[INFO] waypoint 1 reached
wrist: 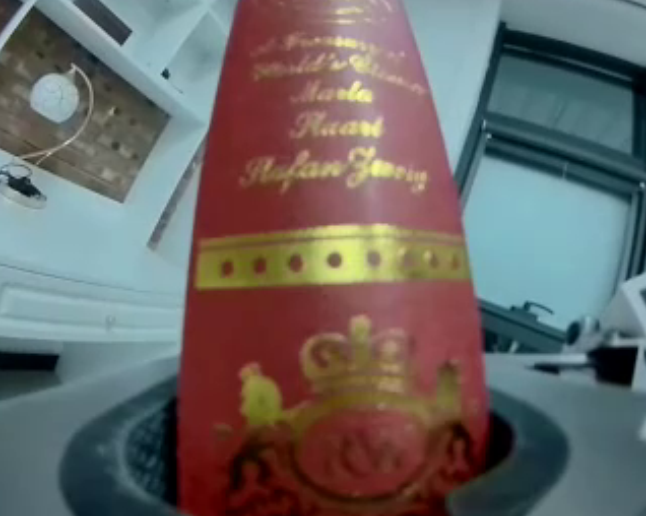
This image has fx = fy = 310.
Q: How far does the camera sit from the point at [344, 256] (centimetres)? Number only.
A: 6.6
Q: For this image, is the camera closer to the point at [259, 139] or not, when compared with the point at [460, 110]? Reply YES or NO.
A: YES.
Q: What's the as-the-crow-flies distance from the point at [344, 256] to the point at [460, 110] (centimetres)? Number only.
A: 123.7
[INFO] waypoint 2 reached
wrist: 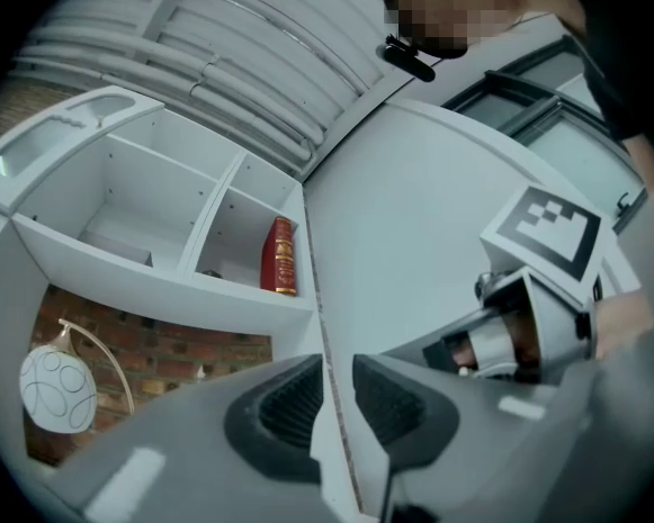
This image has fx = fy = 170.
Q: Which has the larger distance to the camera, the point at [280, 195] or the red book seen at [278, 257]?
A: point at [280, 195]
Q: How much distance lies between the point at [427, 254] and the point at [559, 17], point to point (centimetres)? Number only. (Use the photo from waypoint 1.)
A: 198.6
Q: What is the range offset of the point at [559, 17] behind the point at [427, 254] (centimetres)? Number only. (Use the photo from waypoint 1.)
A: 98.3
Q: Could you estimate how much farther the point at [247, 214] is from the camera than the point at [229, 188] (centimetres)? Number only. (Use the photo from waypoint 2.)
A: 7.9
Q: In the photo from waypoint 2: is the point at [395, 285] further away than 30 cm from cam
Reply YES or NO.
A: YES.
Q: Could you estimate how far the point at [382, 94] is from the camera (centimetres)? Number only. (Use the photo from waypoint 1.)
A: 7.5
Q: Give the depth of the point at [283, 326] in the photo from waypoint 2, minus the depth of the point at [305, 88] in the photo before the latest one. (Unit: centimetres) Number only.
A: 40.1
